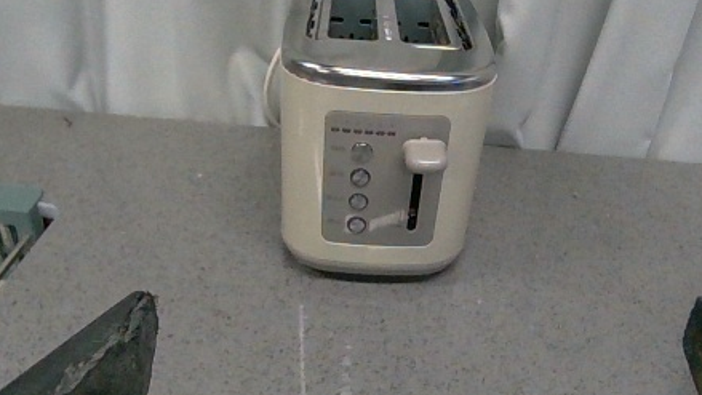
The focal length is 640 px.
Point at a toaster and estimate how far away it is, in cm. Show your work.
Pixel: (386, 80)
Edges: (282, 123), (486, 123)
Apparent span = 486 − 282 = 204 px
Real span ≈ 14.2 cm
Depth = focal length × real span / apparent span = 640 × 14.2 / 204 = 44.5 cm
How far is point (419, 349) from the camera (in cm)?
45.9
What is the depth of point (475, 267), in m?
0.541
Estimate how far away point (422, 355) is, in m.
0.454
